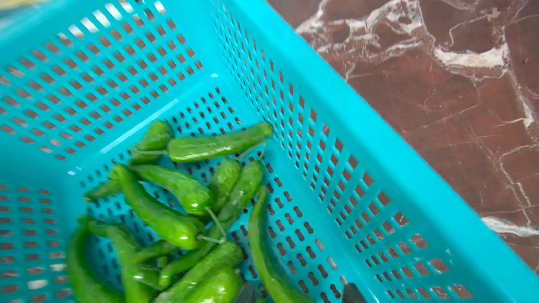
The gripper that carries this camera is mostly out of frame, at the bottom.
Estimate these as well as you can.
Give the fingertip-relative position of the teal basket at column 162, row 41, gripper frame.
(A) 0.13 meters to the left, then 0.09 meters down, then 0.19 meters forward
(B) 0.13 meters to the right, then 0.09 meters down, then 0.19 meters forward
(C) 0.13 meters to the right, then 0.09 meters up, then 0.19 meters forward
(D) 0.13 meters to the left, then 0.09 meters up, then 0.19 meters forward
(D) 0.13 meters to the left, then 0.09 meters up, then 0.19 meters forward
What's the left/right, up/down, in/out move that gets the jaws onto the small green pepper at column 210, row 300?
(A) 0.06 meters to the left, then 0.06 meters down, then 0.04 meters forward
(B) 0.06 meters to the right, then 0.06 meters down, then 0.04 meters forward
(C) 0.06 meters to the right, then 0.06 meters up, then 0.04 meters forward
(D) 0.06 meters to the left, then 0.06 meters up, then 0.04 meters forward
(A) 0.06 meters to the left, then 0.06 meters down, then 0.04 meters forward
